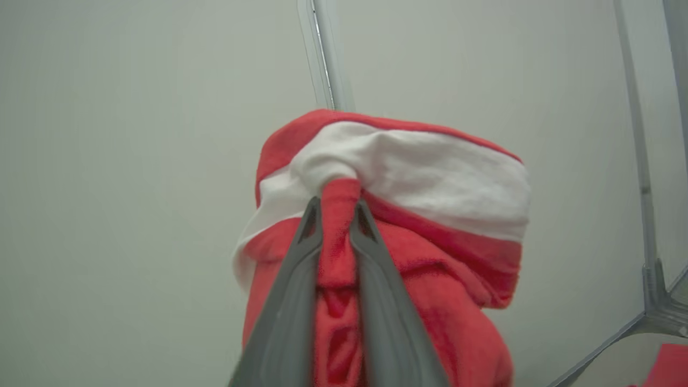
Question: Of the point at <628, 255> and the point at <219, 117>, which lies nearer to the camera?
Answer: point at <219, 117>

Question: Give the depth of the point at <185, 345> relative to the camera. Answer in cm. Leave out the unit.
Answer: 37.8

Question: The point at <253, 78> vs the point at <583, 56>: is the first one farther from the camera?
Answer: no

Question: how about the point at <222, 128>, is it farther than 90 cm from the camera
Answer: no

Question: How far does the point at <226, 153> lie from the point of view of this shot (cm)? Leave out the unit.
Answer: 41.5

